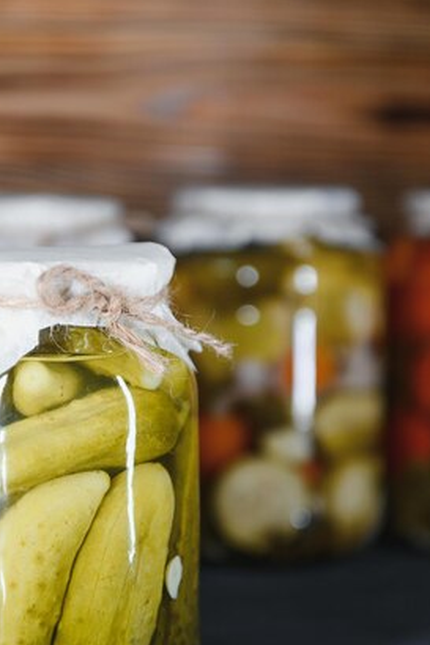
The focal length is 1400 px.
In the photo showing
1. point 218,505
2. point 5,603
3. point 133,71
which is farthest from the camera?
point 133,71

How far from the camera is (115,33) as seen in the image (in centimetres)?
121

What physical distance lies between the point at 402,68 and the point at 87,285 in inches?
27.8

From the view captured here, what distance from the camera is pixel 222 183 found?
1.24m

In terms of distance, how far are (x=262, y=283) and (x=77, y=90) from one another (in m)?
0.29

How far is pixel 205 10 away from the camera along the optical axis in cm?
122

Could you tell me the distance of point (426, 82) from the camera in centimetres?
127

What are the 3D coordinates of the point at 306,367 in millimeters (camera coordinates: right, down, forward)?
(67, 33, 1036)

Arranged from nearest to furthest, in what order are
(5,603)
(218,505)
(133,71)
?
1. (5,603)
2. (218,505)
3. (133,71)

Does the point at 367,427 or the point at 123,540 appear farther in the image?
the point at 367,427

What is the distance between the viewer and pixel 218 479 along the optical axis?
1023 mm

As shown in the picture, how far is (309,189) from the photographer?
1043 millimetres

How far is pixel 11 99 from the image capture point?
1198 mm

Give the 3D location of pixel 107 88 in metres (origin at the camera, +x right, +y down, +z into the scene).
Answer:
(-0.09, -0.20, 1.21)

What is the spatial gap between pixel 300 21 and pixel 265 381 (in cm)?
38

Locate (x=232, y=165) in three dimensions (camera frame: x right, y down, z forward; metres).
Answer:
(0.02, -0.14, 1.24)

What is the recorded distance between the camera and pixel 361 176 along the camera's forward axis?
4.15ft

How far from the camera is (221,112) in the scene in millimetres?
1232

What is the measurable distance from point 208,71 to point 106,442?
2.13ft

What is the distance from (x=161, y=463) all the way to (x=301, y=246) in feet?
1.30

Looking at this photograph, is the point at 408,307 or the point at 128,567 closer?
the point at 128,567

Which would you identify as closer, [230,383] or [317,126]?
[230,383]

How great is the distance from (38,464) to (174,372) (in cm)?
9
